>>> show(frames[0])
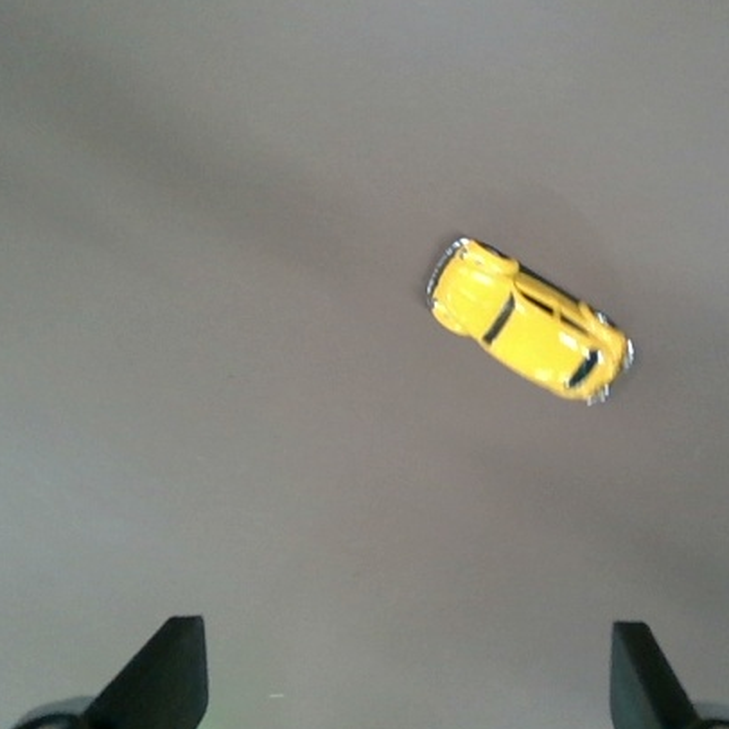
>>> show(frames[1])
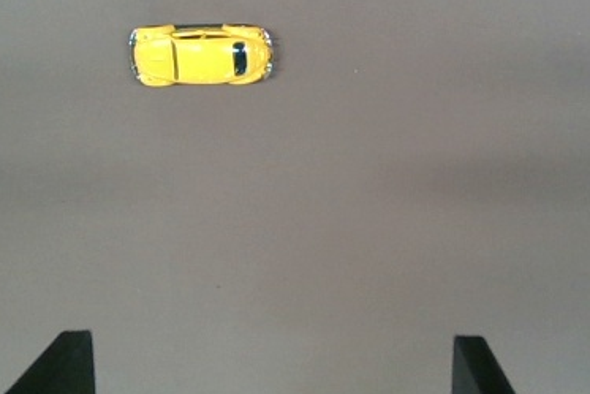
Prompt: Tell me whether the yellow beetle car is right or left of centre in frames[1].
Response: Left

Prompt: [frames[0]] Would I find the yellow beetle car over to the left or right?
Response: Right

